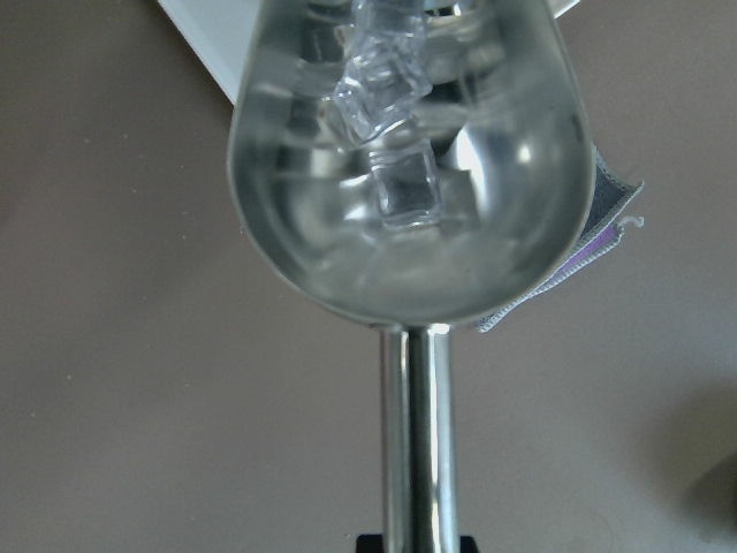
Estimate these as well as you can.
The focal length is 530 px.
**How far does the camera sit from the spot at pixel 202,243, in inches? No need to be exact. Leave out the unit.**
12

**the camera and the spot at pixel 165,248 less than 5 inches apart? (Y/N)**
N

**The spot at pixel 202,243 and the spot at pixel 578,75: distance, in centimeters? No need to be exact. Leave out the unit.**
24

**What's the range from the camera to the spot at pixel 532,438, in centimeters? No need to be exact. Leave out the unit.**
36

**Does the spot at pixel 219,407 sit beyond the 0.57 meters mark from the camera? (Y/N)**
N

